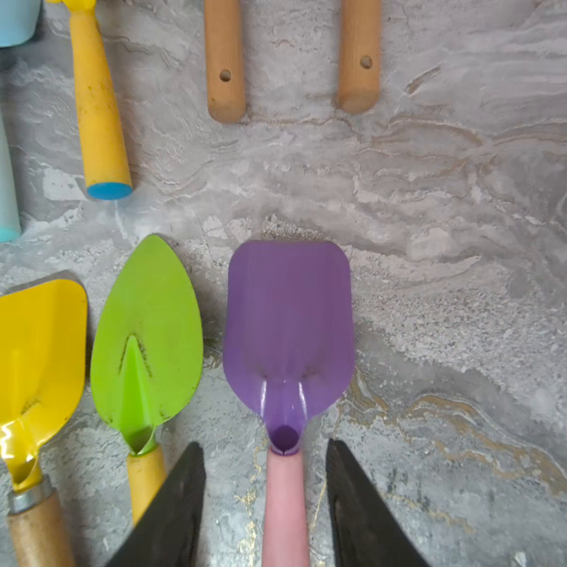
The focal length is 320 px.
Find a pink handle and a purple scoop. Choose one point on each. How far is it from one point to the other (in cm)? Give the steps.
Pink handle: at (285, 536), depth ≈ 15.1 cm
Purple scoop: at (288, 331), depth ≈ 16.5 cm
Offset in the image plane ≈ 8.9 cm
Depth offset = 16.5 − 15.1 = 1.4 cm
Straight-line distance = √(offset in the image plane² + depth offset²) = √(8.9² + 1.4²) = 9.0 cm
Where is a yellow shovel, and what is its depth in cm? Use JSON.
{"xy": [33, 382], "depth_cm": 17.6}
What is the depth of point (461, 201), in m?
0.179
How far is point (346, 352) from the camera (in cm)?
16.1
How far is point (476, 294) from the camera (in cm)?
17.3
